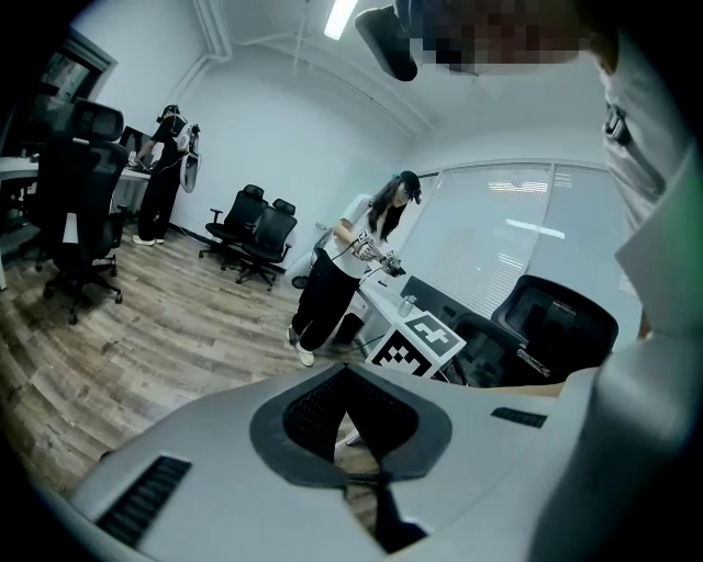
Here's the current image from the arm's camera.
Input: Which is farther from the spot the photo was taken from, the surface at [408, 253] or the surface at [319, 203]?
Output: surface at [319, 203]
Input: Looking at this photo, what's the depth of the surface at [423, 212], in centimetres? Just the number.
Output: 180
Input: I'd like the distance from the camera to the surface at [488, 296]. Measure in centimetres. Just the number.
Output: 97
